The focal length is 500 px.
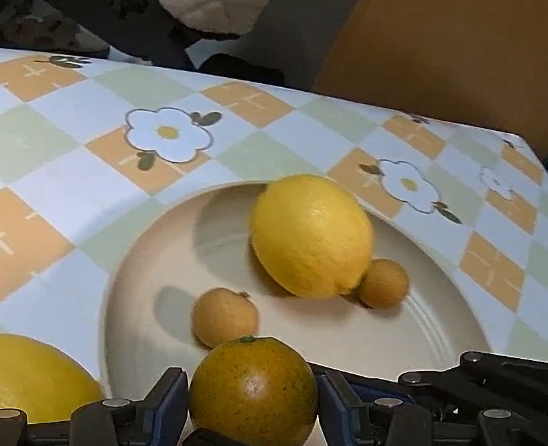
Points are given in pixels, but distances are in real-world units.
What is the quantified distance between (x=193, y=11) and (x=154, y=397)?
0.651 m

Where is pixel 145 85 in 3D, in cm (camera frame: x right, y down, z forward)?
(-8.9, -9.8, 33.7)

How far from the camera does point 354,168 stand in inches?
14.06

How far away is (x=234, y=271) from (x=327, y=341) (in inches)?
2.21

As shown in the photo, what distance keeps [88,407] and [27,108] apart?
0.775ft

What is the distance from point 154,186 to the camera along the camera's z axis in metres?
0.273

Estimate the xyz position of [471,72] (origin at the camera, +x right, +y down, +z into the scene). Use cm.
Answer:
(23.4, -18.0, 54.3)

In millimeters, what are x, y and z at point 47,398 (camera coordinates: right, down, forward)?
(-65, 49, 126)

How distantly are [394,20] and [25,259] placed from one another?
18.73 inches

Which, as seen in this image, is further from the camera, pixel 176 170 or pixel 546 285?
pixel 546 285

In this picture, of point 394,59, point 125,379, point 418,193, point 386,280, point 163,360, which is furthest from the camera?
point 394,59

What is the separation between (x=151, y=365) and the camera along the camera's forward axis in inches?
7.61

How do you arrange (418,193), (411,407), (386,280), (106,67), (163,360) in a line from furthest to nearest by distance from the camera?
1. (418,193)
2. (106,67)
3. (386,280)
4. (163,360)
5. (411,407)

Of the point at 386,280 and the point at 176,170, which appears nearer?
the point at 386,280

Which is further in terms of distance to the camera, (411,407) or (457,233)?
(457,233)

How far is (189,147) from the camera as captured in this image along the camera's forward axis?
0.307m

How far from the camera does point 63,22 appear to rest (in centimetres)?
111.4

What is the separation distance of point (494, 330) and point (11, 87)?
350 millimetres

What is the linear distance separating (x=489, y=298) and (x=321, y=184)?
0.535 ft

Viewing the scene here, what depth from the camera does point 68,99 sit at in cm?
29.8

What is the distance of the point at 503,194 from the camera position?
0.426 m

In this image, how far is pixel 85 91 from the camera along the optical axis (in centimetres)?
30.9

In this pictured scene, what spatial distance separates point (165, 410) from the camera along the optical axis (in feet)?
0.379
